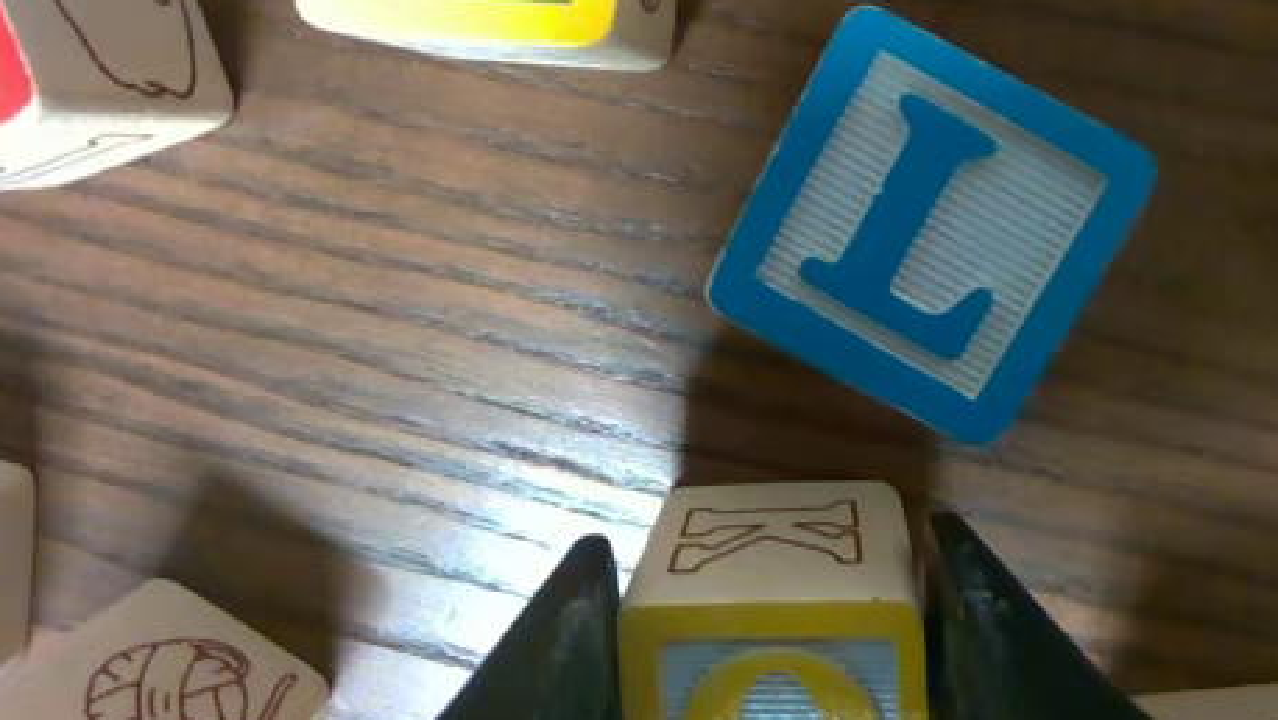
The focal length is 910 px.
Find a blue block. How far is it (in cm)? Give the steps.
Position in the image: (944, 205)
Opposite edges: (849, 384), (1011, 78)
Apparent size = √((1011 − 849)² + (384 − 78)²) = 346 px
Real size ≈ 3.0 cm
Depth = focal length × real size / apparent size = 910 × 3.0 / 346 = 7.9 cm
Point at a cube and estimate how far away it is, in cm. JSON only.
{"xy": [40, 54], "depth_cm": 8.6}
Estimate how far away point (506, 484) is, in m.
0.118
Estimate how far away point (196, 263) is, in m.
0.117
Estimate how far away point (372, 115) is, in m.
0.112
